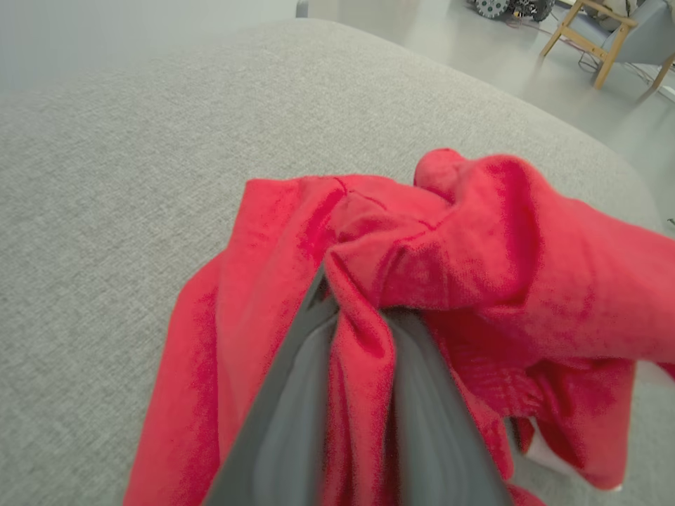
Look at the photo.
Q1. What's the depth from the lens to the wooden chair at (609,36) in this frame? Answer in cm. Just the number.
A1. 148.8

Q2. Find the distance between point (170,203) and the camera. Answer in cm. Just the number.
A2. 16.8

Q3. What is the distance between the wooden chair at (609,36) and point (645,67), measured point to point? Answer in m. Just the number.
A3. 0.698

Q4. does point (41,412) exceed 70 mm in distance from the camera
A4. yep

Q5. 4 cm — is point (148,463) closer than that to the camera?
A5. nope

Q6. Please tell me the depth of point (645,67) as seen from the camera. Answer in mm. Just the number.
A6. 1888

